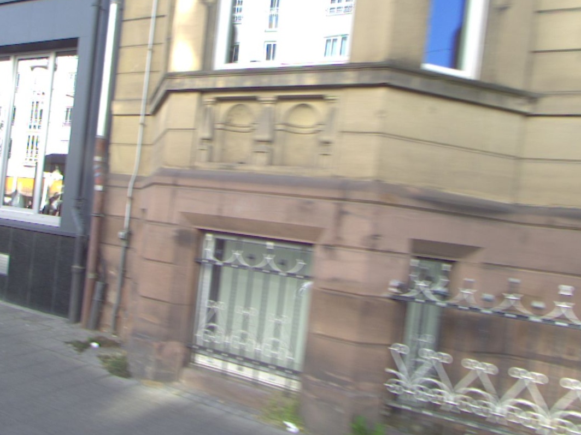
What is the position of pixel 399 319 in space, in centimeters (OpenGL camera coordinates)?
(76, -70, -391)

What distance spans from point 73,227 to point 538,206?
4955 millimetres

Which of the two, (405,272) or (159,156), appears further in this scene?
(159,156)

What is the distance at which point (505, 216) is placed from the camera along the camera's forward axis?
428 cm

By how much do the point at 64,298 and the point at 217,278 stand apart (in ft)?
8.51

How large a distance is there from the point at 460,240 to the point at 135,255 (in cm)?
330

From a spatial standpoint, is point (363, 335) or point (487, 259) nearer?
point (363, 335)

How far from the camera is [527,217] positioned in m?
4.33

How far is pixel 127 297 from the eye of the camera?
5849mm

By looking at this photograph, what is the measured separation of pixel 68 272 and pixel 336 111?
4004 millimetres

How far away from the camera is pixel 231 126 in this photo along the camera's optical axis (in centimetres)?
467

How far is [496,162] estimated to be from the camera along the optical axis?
4313 millimetres

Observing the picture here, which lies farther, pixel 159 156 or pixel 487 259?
pixel 159 156

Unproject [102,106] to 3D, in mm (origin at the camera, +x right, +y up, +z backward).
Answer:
(-2173, 1243, -6065)

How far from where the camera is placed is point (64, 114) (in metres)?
12.8

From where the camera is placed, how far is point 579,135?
4.31 meters

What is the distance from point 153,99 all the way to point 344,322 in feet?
10.3

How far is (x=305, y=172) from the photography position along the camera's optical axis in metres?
4.18

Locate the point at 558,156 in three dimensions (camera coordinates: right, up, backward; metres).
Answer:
(2.00, 0.43, -4.36)

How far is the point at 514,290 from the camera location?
14.1 feet

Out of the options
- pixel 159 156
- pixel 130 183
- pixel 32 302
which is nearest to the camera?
pixel 159 156

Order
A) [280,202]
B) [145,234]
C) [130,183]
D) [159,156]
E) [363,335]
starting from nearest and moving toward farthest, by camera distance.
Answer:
[363,335], [280,202], [145,234], [159,156], [130,183]

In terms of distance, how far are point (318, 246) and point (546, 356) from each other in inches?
72.6
